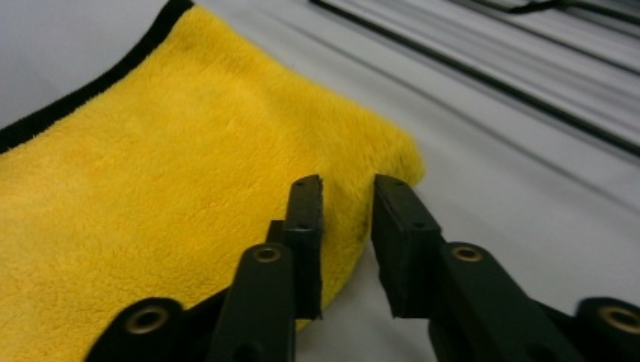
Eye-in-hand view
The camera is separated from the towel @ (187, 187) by 11.4cm.
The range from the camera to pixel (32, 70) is 19.6cm.
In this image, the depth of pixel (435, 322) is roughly 7.1cm.
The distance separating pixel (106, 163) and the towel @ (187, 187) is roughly 4.6cm.
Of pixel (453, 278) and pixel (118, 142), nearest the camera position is pixel (453, 278).
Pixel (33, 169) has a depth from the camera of 14.7cm.
